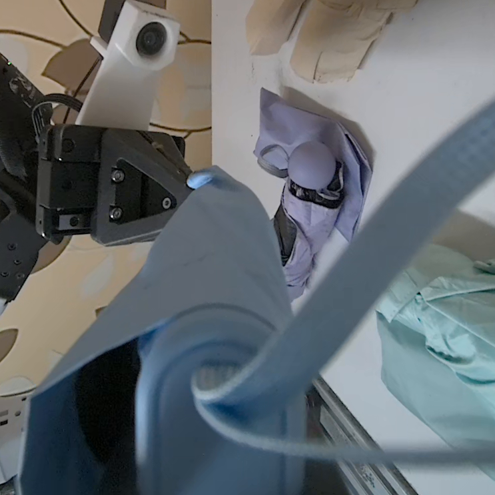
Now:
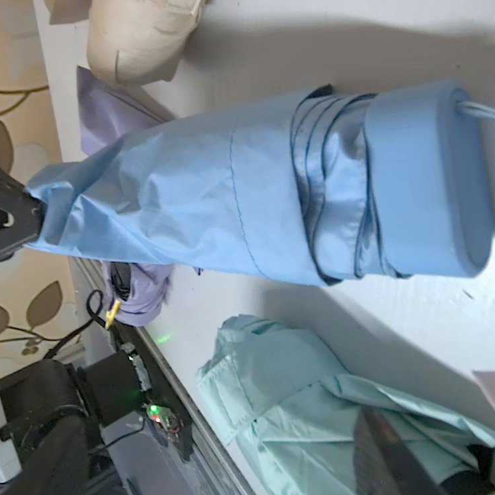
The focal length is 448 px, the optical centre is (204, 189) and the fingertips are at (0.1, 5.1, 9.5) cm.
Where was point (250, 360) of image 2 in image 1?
[414, 258]
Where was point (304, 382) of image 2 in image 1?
[458, 266]
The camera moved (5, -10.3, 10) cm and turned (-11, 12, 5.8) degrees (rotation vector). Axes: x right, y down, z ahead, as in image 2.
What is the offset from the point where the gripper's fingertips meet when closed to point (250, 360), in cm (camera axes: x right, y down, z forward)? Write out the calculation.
Same point in image 1: (414, 258)
Lens distortion: small
Without the rotation = (414, 258) rotated by (11, -12, -5.8) degrees = (308, 154)
Shift in y = 154 - 360 = -206 px
Pixels from centre = 154 - 189 = -35 px
Depth = (focal length * move down - pixels from centre * move ahead) / shift = (448 * (-10.3) - (-35) * 10) / (-206) = (-4614.4 - (-350)) / (-206) = -4264.4 / (-206) = 20.7 cm
Right of the camera: about 2.1 cm
Down from the camera: about 7.4 cm
From the fingertips = (right, down, depth) - fingertips = (2.1, 7.4, 20.7) - (0.1, 5.1, 9.5) = (2.0, 2.3, 11.2) cm
If I closed now, would that point be between the fingertips? no
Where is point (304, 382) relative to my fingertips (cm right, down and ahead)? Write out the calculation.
Same point in image 1: (458, 266)
Lens distortion: small
Without the rotation = (458, 266) rotated by (11, -12, -5.8) degrees = (346, 157)
Shift in y = 157 - 382 = -225 px
Pixels from centre = 157 - 189 = -32 px
Depth = (focal length * move down - pixels from centre * move ahead) / shift = (448 * (-10.3) - (-32) * 10) / (-225) = (-4614.4 - (-320)) / (-225) = -4294.4 / (-225) = 19.1 cm
Right of the camera: about 4.2 cm
Down from the camera: about 7.7 cm
From the fingertips = (right, down, depth) - fingertips = (4.2, 7.7, 19.1) - (0.1, 5.1, 9.5) = (4.1, 2.6, 9.6) cm
If I closed now, would that point be between the fingertips? no
